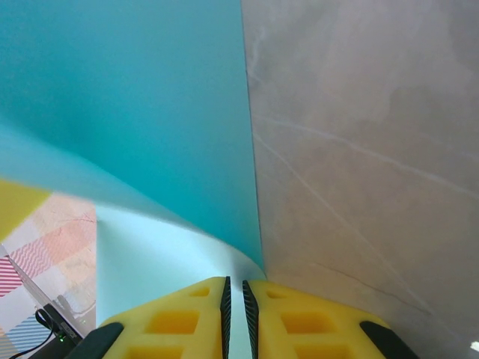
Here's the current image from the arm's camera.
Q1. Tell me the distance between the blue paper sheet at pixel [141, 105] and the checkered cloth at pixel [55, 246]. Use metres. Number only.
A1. 0.235

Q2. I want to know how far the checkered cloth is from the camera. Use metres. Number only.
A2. 0.254

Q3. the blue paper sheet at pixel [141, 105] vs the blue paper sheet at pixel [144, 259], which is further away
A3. blue paper sheet at pixel [144, 259]

